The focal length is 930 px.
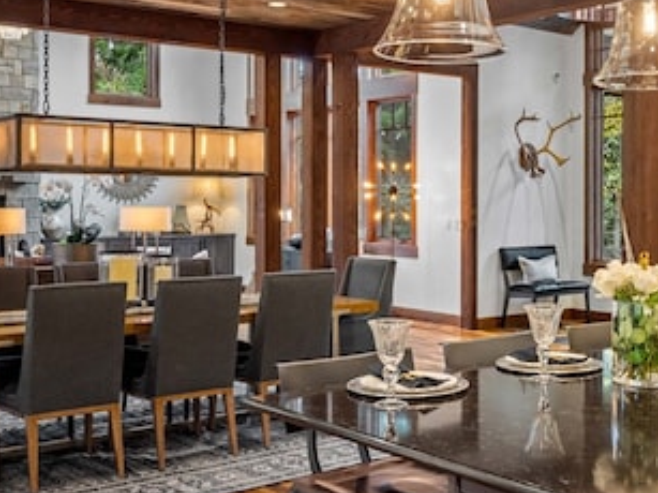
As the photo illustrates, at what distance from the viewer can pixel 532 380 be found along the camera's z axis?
243 cm

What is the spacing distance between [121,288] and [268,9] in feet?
10.7

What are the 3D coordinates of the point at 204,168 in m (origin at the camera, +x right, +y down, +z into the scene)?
(-0.74, -0.48, 5.77)

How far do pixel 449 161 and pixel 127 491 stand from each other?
20.0 feet

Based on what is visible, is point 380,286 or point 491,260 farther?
point 491,260

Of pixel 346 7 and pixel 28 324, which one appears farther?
pixel 346 7

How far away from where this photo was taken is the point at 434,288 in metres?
10.1

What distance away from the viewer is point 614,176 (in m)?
9.43

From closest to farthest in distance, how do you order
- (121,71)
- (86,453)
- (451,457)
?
1. (451,457)
2. (86,453)
3. (121,71)

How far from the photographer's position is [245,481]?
15.2 feet

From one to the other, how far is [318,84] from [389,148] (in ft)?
9.58

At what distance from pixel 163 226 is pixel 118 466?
672 centimetres

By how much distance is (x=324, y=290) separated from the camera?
17.5 feet

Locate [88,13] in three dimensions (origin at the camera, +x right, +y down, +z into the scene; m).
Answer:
(-1.72, -1.69, 6.98)

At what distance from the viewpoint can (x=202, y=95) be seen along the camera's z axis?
14.4 metres

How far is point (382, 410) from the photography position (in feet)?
6.92

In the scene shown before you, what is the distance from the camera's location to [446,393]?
223 centimetres

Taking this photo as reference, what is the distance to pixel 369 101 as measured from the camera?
11115 mm

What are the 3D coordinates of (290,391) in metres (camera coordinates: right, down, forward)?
(-0.10, 0.39, 2.56)

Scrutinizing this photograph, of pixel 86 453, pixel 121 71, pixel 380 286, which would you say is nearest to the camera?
pixel 86 453

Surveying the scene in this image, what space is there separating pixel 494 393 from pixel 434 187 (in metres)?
7.85

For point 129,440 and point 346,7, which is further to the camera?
point 346,7

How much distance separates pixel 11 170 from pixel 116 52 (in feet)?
28.4
